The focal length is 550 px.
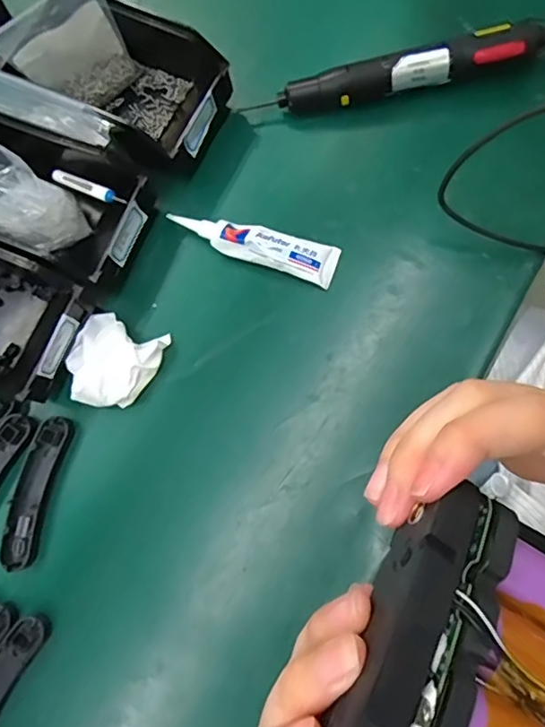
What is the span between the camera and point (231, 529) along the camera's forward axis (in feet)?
1.468

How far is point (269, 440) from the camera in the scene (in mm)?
460

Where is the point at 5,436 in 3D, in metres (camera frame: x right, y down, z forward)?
(-0.223, 0.060, 0.472)

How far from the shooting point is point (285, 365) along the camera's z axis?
0.470m

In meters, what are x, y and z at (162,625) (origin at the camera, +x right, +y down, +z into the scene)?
(-0.086, 0.205, 0.441)

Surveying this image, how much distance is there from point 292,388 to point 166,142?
0.272 m

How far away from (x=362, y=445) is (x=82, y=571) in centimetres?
25.1

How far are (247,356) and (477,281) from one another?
207 mm

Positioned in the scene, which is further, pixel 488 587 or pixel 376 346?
pixel 376 346

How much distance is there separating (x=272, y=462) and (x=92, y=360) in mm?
171

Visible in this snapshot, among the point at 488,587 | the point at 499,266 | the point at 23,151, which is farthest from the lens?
the point at 23,151

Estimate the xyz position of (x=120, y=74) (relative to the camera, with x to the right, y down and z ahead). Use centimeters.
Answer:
(-14.5, -27.6, 52.6)

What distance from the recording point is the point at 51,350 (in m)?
0.456

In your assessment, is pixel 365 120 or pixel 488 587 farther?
pixel 365 120

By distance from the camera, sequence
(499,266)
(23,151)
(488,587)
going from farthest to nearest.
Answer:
(23,151) > (499,266) > (488,587)

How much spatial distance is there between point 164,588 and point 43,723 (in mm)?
135

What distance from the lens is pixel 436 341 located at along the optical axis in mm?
457

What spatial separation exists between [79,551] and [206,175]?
34.8 cm

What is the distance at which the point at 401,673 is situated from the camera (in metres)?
0.139

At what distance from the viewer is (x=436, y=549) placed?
0.154 metres

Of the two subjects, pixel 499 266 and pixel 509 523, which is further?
pixel 499 266

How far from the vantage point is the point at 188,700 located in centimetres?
42.7

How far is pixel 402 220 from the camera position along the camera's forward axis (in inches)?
19.11
